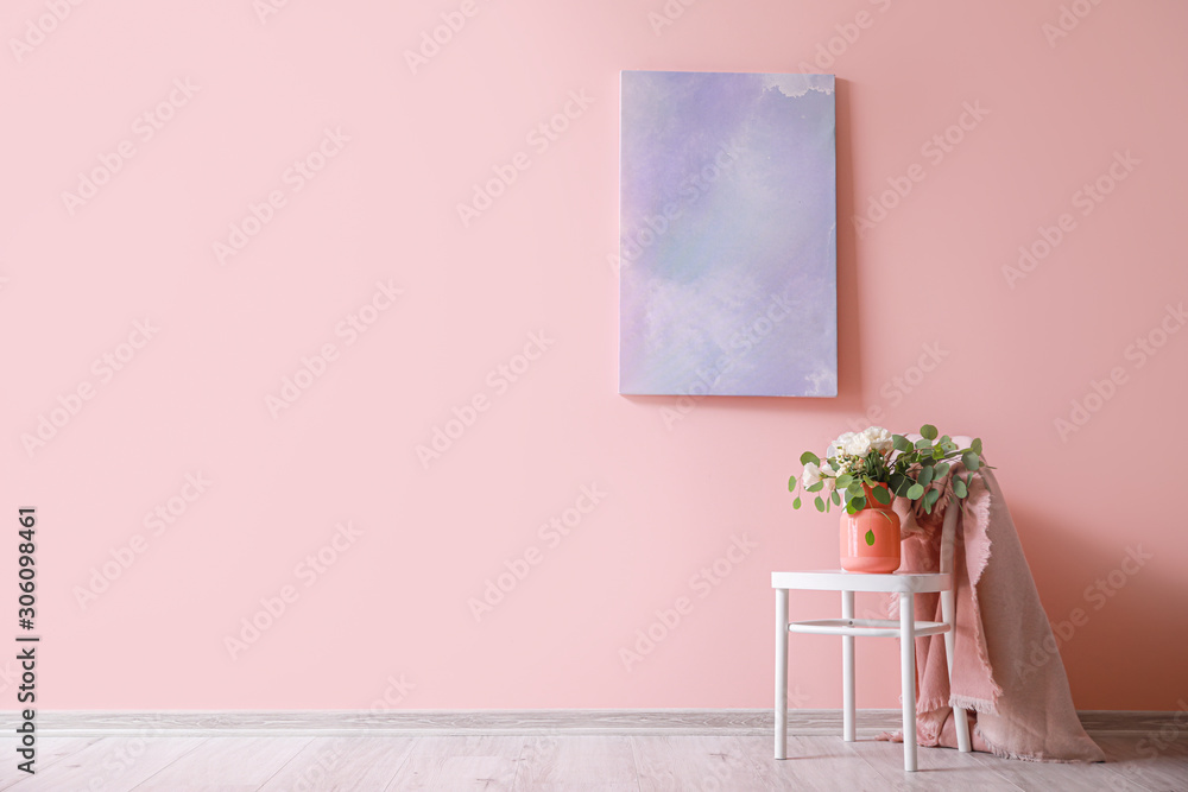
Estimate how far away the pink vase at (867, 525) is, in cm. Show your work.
Opposite edges: (865, 483), (865, 573)
Real span ~ 19.5 cm
Span in the image = 573 - 483 = 90 px
Focal length ~ 940 px
Depth = focal length * real span / span in the image = 940 * 19.5 / 90 = 203.7 cm
